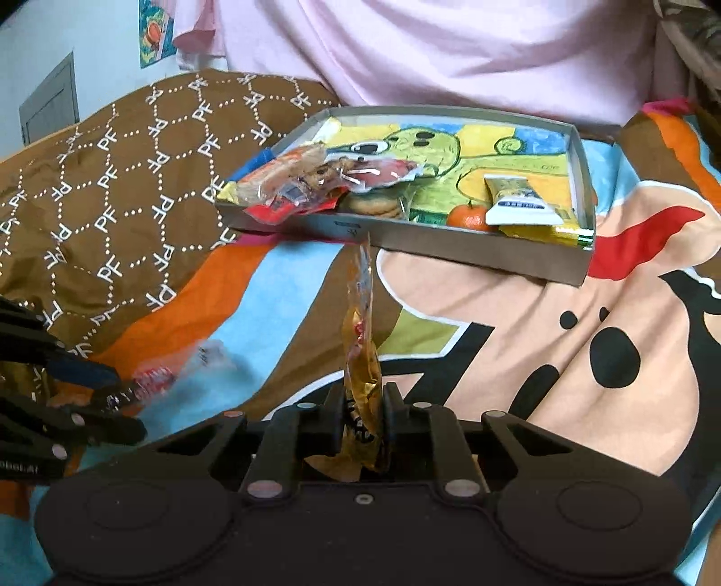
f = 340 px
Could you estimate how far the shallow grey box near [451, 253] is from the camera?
The depth is 23.8 cm.
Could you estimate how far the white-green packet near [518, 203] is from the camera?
The depth is 17.6 cm.
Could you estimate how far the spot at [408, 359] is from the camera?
The depth is 22.0 cm.
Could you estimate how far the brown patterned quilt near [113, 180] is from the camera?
The depth is 31.8 cm.
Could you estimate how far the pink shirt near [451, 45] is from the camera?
The depth is 36.4 cm.
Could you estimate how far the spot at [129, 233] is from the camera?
The depth is 31.2 cm.
